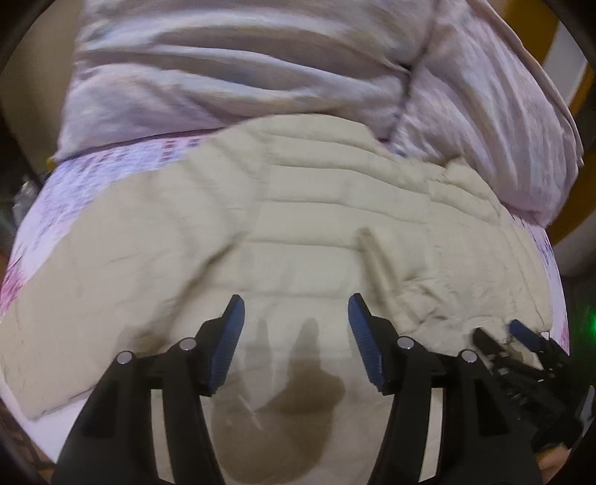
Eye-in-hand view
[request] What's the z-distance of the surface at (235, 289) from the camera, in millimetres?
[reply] 171
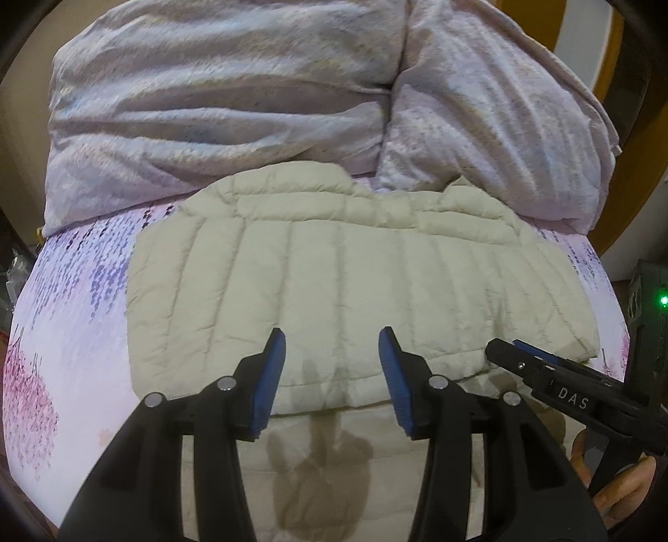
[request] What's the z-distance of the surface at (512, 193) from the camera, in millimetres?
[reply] 330
